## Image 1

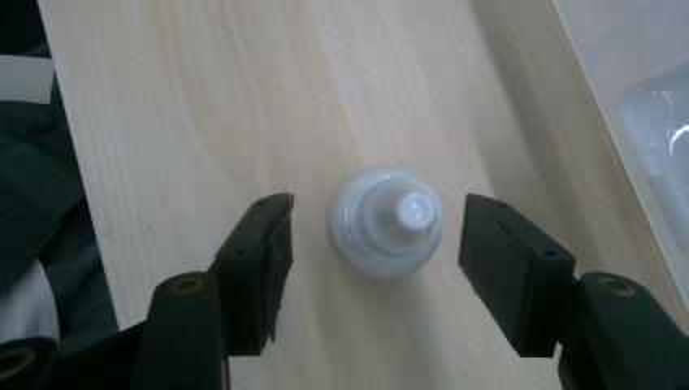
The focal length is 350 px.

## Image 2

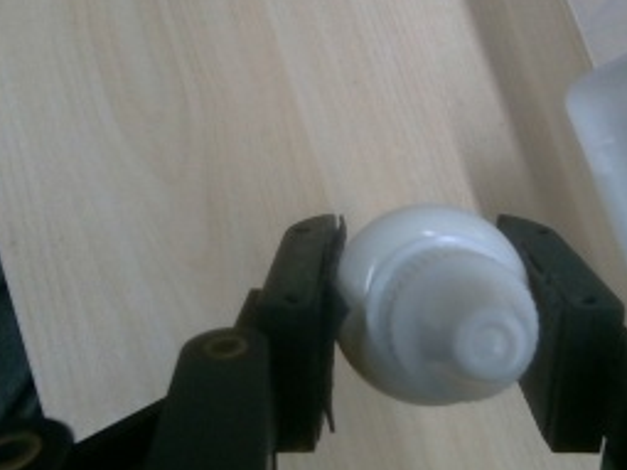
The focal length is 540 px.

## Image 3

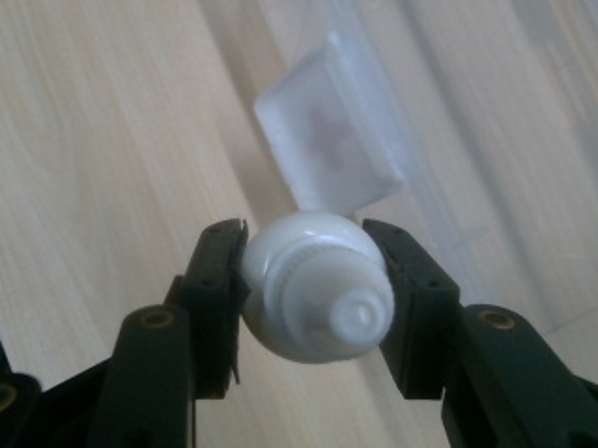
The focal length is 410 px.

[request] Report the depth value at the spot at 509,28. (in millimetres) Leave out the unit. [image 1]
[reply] 152
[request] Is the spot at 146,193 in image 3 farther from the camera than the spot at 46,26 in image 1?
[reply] yes
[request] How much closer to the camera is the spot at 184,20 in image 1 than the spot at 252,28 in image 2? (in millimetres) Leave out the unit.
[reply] 36
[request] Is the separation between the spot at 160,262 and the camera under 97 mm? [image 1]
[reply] no
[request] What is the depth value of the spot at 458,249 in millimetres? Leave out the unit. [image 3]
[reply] 260
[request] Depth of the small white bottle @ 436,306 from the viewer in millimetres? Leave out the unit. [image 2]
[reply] 70
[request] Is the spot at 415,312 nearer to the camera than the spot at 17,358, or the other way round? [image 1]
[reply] spot at 17,358
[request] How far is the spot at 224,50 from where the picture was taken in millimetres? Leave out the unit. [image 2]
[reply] 184
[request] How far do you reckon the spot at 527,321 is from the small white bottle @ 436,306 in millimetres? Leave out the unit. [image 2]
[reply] 12
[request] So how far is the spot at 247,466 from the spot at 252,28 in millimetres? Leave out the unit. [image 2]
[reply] 162
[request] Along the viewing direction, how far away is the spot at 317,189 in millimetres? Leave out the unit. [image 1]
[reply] 142
